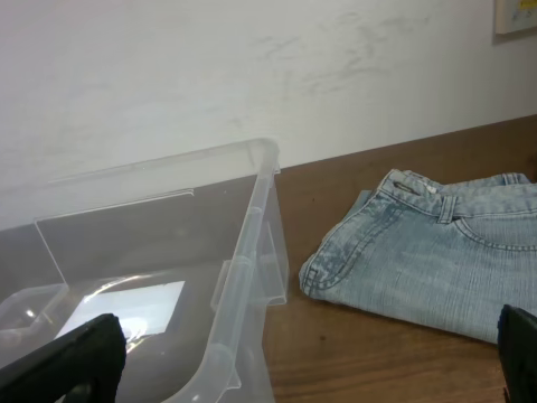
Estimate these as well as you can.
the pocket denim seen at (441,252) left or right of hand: right
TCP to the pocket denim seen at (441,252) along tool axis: 19.0cm
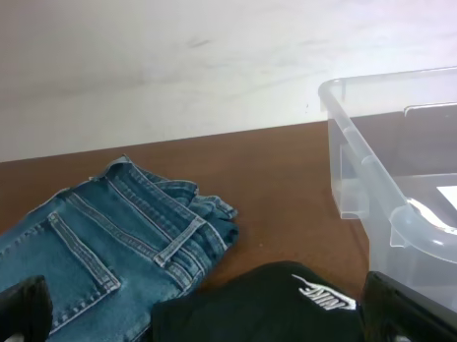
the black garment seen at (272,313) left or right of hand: right
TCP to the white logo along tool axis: 9.0cm
